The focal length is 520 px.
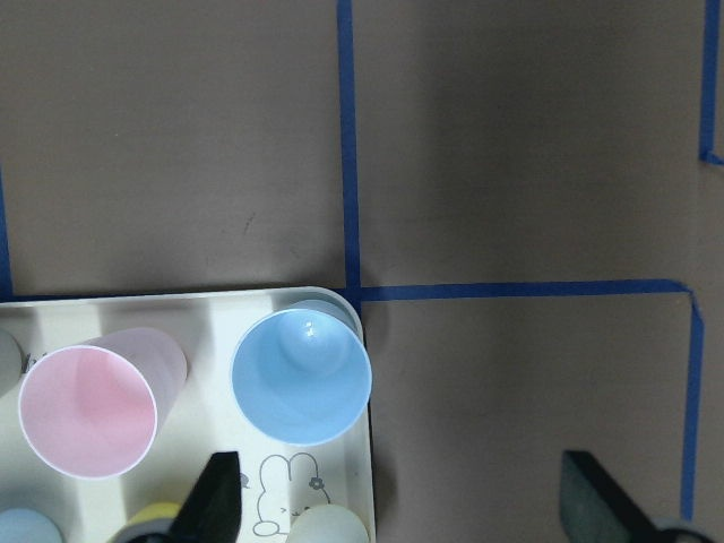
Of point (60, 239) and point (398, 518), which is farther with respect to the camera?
point (398, 518)

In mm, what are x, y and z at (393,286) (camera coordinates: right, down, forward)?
(17, 10, 344)

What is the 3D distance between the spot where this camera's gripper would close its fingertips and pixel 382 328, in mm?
189

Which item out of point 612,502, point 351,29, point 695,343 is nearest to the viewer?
point 612,502

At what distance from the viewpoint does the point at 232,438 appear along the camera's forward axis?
14.02 inches

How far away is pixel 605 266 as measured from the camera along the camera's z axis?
34.4cm

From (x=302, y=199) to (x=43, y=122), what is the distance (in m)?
0.169

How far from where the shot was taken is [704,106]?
330 mm

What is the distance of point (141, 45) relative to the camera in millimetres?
321

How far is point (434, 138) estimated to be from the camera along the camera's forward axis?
331mm

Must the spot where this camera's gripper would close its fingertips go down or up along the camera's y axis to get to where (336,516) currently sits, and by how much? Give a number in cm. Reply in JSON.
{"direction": "down", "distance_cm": 11.0}

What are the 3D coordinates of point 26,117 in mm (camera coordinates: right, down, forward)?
(-213, -97, 327)

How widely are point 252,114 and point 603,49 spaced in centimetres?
22.2

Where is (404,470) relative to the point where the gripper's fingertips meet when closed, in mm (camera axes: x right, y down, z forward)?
(14, 80, 202)

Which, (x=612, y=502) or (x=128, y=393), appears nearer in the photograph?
(x=612, y=502)

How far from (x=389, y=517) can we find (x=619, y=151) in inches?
11.45

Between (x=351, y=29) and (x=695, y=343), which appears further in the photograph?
(x=695, y=343)

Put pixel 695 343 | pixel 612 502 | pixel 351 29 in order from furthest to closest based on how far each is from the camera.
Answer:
pixel 695 343 → pixel 351 29 → pixel 612 502

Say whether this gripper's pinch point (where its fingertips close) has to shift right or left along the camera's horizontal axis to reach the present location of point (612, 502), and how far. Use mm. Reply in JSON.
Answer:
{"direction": "right", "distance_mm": 44}

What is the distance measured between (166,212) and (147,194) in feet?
0.054

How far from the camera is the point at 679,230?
34.1 centimetres

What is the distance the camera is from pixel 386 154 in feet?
1.089

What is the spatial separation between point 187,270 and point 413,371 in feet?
0.537

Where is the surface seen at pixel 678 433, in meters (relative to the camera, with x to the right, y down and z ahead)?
(0.216, 0.113, 0.361)

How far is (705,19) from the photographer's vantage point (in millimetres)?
323

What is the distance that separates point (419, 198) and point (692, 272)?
0.188 meters

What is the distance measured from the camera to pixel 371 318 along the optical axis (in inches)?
13.66
